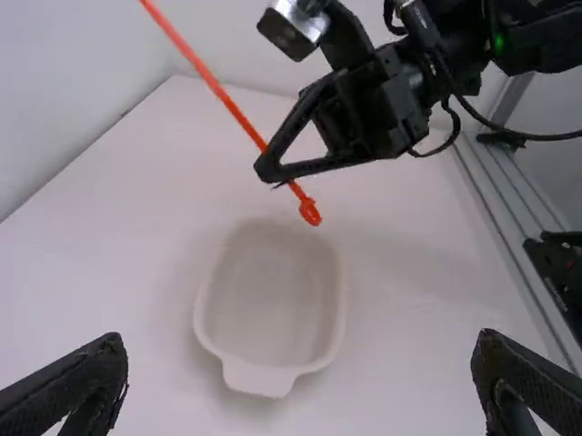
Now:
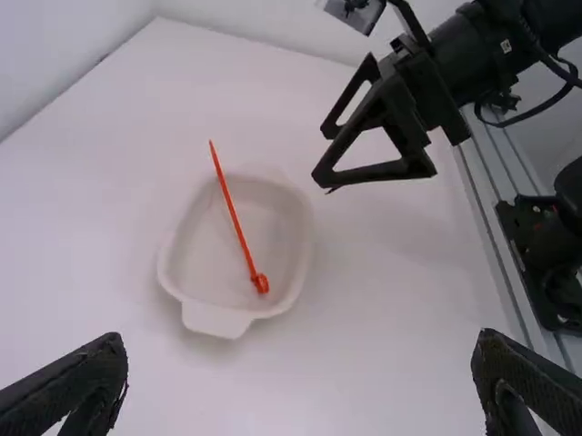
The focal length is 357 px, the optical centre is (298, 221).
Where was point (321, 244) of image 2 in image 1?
[353, 291]
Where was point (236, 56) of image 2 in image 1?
[251, 109]
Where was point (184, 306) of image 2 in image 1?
[224, 364]
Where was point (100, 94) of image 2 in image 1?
[125, 151]
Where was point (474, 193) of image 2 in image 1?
[497, 230]
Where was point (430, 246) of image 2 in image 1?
[462, 288]
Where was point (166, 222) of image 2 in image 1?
[198, 276]
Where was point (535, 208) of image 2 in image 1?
[564, 244]
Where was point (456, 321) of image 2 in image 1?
hidden
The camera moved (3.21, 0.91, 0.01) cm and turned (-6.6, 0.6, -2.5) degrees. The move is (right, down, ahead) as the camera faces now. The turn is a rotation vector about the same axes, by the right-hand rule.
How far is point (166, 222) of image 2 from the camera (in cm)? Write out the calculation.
Same point in image 1: (198, 276)
Lens distortion: small
Without the rotation = (198, 276) rotated by (6.6, -0.6, 2.5) degrees = (194, 230)
Parallax in x = 194 − 166 = 28 px
Pixels from centre = 194 − 298 = -104 px
Depth = (focal length × move right − pixels from centre × move ahead) ÷ parallax = (357 × 3.21 − (-104) × 0.01) ÷ 28 = (1145.97 − (-1.04)) ÷ 28 = 1147.01 ÷ 28 = 41.0 cm
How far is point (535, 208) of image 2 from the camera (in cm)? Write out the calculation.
Same point in image 1: (564, 244)
Lens distortion: small
Without the rotation = (564, 244) rotated by (6.6, -0.6, 2.5) degrees = (557, 214)
Parallax in x = 557 − 535 = 22 px
Pixels from centre = 557 − 298 = 259 px
Depth = (focal length × move right − pixels from centre × move ahead) ÷ parallax = (357 × 3.21 − 259 × 0.01) ÷ 22 = (1145.97 − 2.59) ÷ 22 = 1143.38 ÷ 22 = 52.0 cm
